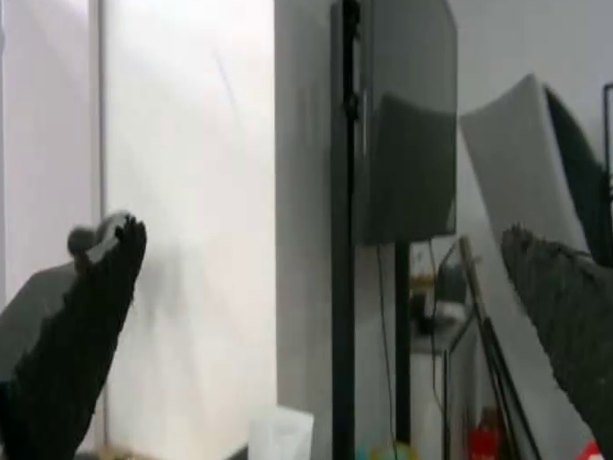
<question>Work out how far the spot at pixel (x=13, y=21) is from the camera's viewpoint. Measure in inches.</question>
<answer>50.0 in</answer>
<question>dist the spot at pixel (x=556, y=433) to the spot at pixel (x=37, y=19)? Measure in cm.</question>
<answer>289.8 cm</answer>
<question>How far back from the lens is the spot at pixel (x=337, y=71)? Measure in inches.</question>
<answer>38.1 in</answer>
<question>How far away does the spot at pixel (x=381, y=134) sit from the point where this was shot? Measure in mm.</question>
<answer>796 mm</answer>
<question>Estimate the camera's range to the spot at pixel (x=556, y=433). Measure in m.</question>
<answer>2.529 m</answer>
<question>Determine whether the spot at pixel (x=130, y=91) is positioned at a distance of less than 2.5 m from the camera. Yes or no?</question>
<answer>Yes</answer>
